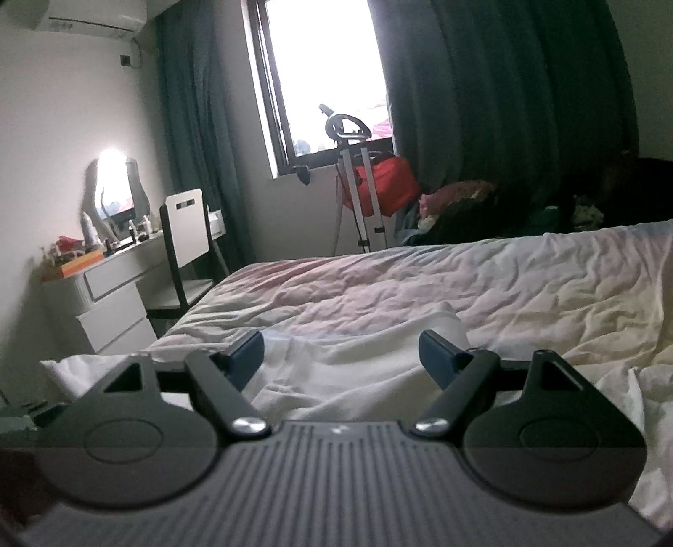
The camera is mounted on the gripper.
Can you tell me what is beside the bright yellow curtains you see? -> The curtains I see aren't bright yellow but a dark blue-green, and they hang beside a window.
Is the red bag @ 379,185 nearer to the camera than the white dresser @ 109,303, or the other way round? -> The white dresser
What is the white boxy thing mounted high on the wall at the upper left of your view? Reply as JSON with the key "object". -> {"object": "air conditioner"}
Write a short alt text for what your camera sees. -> A robot's black gripper faces an unmade bed in a dim bedroom with a bright window and dark curtains.
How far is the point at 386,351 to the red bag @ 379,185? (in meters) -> ~1.14 metres
